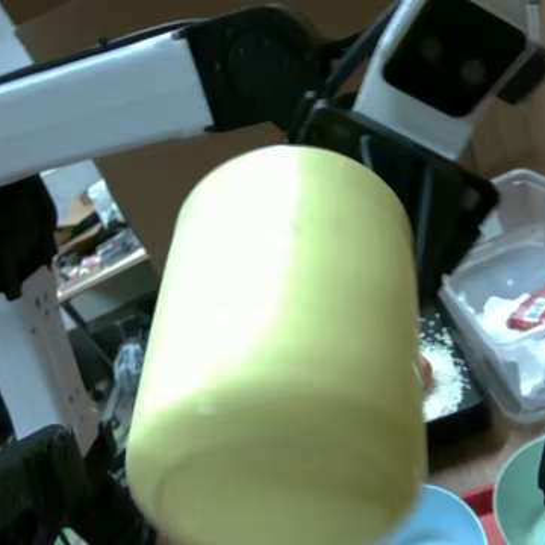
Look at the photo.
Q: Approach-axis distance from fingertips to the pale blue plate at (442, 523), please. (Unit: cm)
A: 19.0 cm.
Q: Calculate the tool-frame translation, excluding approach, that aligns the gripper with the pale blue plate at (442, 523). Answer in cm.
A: Right 10.2 cm, down 26.0 cm.
